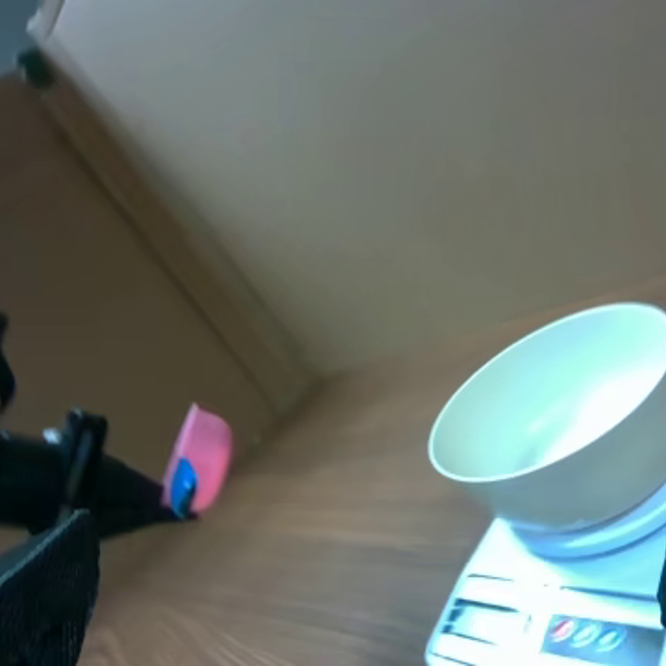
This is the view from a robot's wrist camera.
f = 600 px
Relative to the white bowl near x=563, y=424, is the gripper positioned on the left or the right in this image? left
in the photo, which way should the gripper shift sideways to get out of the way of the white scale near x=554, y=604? left
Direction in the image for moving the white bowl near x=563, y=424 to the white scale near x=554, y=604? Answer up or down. down
